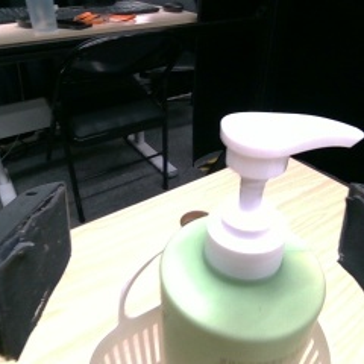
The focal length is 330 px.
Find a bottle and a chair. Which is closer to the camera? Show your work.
Bottle: pixel (242, 302), depth ≈ 13.9 cm
Chair: pixel (120, 97), depth ≈ 133.7 cm
Compare the depths: 13.9 < 133.7
Closer: bottle
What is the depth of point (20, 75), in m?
1.660
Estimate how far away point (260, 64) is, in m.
1.343
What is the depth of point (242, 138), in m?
0.113
